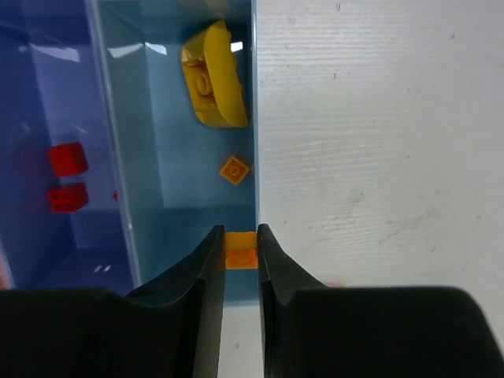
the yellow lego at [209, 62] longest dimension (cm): 5.6
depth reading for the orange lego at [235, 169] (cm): 22.7
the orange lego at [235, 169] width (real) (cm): 1.7
